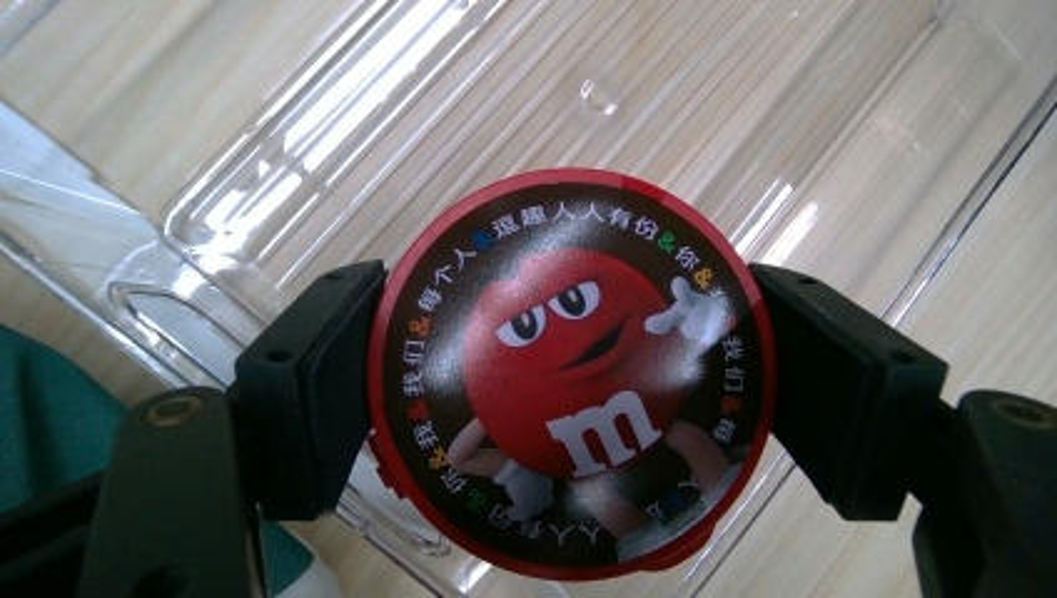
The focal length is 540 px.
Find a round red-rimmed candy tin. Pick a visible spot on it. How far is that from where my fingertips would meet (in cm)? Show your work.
Where the fingertips would meet: at (576, 308), depth: about 11.2 cm
Round red-rimmed candy tin: at (569, 357), depth: about 8.0 cm
Ahead = object depth - fingertip depth = 8.0 - 11.2 = -3.2 cm
Right of the fingertips: about -0.4 cm
Down from the fingertips: about 0.7 cm
Total distance = sqrt(ahead^2 + right^2 + down^2) = sqrt((-3.2)^2 + (-0.4)^2 + 0.7^2) = 3.3 cm
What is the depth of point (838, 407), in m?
0.076
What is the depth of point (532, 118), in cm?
18.3
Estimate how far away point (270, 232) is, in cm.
17.0
